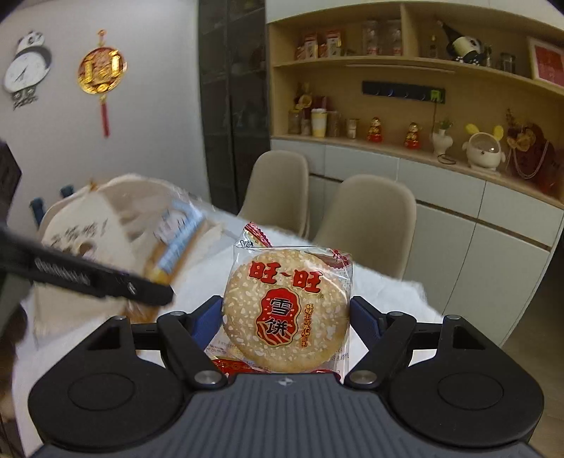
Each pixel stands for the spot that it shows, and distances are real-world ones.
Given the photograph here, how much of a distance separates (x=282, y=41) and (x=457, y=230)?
1.517 meters

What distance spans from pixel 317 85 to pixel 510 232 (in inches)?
56.69

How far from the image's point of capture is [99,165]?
1.518m

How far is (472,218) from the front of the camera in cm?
100.4

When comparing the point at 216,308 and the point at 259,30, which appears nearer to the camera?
the point at 216,308

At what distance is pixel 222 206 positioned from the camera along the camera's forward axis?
2.230m

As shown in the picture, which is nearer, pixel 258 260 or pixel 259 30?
pixel 258 260

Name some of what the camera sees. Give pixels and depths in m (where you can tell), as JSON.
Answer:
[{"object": "round rice cracker packet", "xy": [286, 310], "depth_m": 0.120}, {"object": "cream cloth bag", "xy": [91, 240]}]

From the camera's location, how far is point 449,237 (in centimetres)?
111.5

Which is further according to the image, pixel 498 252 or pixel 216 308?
pixel 498 252

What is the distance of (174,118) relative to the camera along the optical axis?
185.6 cm

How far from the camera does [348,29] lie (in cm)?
118.4

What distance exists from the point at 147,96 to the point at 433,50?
77.32 inches

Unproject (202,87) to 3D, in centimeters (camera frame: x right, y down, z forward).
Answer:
(-70.6, -125.7, 187.2)

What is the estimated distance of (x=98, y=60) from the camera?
116.8cm

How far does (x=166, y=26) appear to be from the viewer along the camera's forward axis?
1.422m

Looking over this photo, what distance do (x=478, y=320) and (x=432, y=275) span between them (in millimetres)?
413

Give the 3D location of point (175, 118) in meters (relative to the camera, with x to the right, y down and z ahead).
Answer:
(-0.912, -0.976, 1.858)
